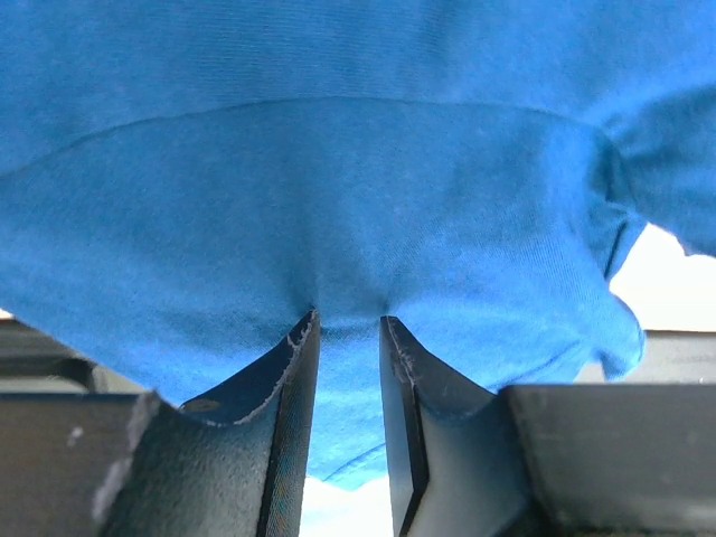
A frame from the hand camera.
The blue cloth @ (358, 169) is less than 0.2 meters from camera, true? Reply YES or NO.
YES
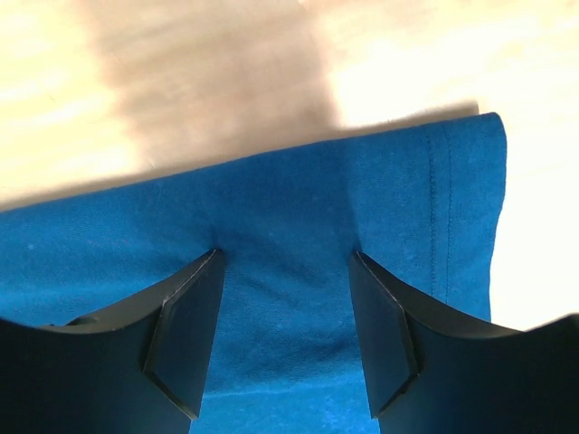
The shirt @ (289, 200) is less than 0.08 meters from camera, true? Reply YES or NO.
NO
